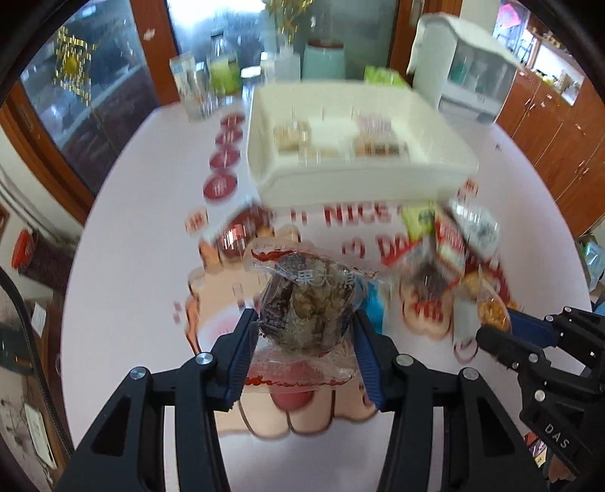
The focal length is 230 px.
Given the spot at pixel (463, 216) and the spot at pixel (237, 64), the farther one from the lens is the spot at pixel (237, 64).
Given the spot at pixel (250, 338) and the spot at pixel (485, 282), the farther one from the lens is the spot at pixel (485, 282).
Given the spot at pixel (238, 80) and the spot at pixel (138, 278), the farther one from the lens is the spot at pixel (238, 80).
